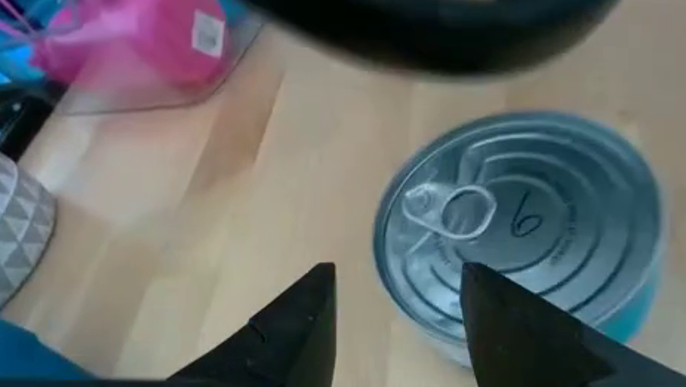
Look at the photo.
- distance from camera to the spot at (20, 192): 31.5 cm
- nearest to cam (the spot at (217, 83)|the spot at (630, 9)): the spot at (630, 9)
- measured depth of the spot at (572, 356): 6.3 cm
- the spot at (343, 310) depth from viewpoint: 20.4 cm
